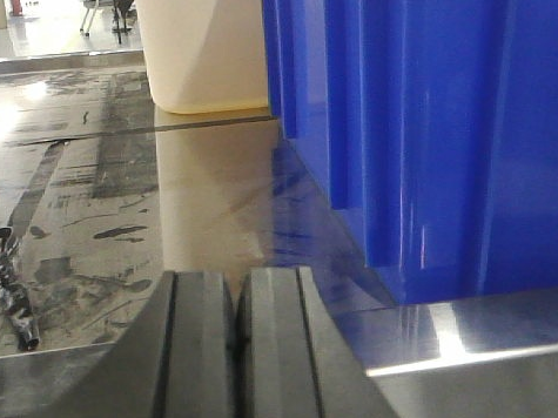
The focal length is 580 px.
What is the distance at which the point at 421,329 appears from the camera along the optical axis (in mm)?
257

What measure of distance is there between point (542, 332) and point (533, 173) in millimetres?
65

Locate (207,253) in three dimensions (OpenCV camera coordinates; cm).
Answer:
(-4.2, 2.6, 33.9)

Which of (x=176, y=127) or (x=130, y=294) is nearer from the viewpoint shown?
(x=130, y=294)

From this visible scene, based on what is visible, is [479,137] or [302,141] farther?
[302,141]

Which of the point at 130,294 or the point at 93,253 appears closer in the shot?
the point at 130,294

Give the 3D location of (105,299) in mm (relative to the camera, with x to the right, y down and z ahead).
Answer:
(-89, 47, 297)

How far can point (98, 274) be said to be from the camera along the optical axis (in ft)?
1.049

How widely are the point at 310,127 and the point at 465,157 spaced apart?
6.94 inches

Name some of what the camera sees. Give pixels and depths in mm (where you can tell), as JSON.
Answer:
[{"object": "dark cable", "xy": [4, 269]}, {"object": "blue bin", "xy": [462, 94], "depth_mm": 232}]

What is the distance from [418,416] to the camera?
9.37 inches

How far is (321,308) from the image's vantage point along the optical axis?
0.334 feet

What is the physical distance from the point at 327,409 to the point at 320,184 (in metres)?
0.338

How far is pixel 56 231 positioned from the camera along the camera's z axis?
36.7cm

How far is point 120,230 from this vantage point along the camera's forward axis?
36.6 cm

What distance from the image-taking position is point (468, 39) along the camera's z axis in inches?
8.78

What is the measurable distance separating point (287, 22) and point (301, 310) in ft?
1.172

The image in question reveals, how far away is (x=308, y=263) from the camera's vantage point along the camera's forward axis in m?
0.319
